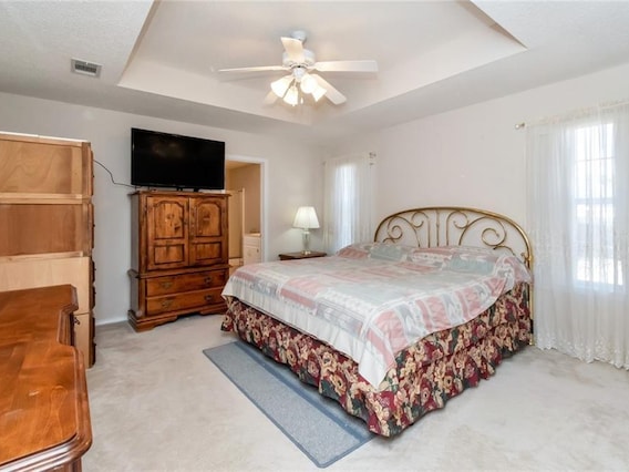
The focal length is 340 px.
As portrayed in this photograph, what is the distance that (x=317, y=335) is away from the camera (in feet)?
7.13

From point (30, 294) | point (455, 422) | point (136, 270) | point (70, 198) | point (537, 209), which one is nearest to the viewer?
point (30, 294)

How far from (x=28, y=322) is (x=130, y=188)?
3069 millimetres

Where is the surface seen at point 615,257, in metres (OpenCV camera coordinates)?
(2.39, 0.17, 2.65)

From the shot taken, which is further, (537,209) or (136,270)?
(136,270)

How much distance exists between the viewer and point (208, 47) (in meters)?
2.96

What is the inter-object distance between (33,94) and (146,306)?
2349 millimetres

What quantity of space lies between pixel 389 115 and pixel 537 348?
2.88m

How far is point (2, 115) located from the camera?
10.7 ft

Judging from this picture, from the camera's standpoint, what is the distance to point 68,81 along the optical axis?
2.97m

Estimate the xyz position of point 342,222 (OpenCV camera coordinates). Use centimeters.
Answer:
(43, -21, 514)

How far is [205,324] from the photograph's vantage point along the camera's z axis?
3.83 m

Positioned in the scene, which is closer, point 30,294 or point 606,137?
point 30,294

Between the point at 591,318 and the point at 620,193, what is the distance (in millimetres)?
1042

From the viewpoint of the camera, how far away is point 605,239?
270 cm

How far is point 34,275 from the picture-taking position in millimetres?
2476

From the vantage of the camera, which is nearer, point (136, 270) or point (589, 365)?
point (589, 365)

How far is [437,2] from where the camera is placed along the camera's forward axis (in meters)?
2.33

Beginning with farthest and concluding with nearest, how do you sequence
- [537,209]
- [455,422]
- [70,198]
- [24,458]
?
[537,209] → [70,198] → [455,422] → [24,458]

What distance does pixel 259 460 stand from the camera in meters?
1.71

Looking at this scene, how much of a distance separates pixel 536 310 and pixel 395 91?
8.21 feet

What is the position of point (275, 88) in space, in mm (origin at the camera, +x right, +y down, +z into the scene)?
(-325, -1226, 2784)

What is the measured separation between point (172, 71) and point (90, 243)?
1873 mm
